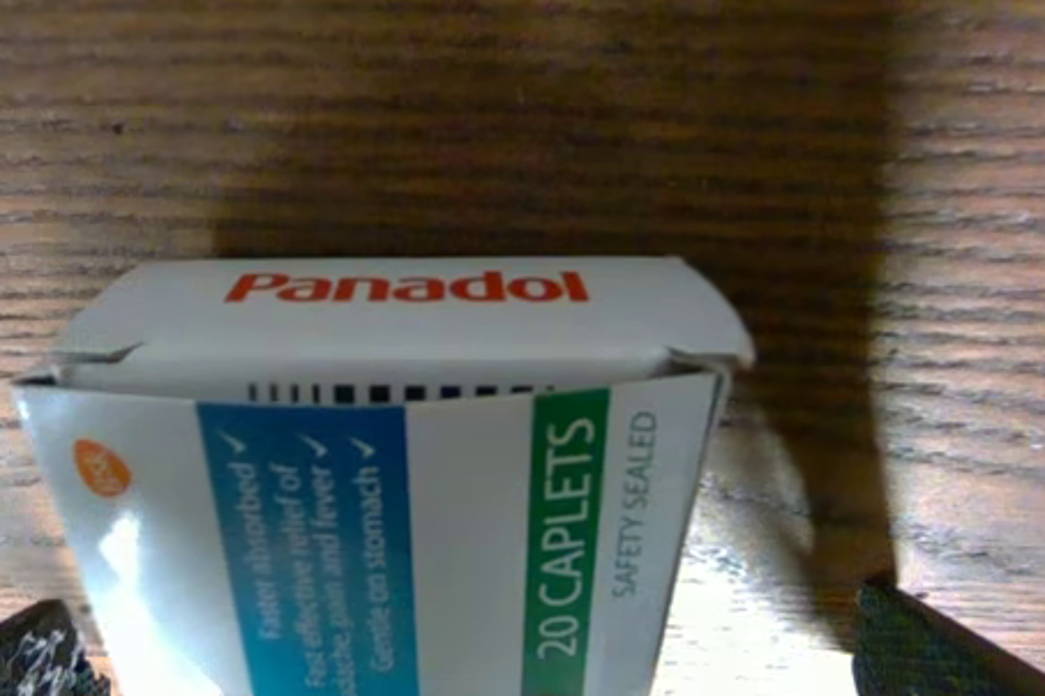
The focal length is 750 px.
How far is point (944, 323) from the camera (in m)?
0.075
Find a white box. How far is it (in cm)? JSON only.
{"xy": [367, 443], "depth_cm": 5.2}
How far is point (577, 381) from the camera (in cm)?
5.2
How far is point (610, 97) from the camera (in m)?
0.066
